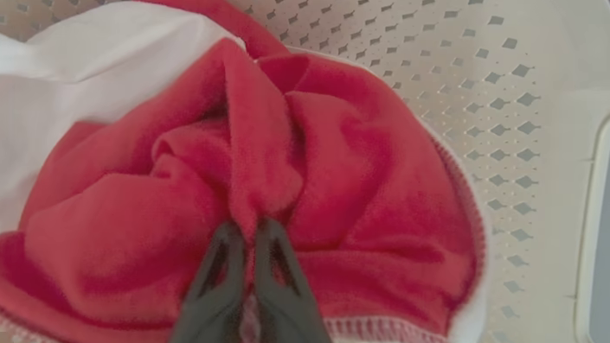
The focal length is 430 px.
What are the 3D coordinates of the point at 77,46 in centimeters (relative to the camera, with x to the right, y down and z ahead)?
(-8.4, -4.7, 14.6)

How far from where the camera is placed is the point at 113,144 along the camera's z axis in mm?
131

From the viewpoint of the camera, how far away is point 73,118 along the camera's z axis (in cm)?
15.2

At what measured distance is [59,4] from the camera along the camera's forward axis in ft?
0.57

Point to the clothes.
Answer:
(352, 173)

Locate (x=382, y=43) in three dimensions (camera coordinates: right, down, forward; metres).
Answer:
(0.037, -0.060, 0.205)

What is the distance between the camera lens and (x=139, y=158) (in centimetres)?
12.7

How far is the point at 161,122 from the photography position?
0.13 metres

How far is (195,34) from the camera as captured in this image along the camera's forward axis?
5.89 inches

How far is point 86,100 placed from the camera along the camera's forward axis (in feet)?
0.49

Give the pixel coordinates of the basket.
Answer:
(561, 34)

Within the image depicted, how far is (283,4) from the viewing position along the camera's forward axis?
193 mm
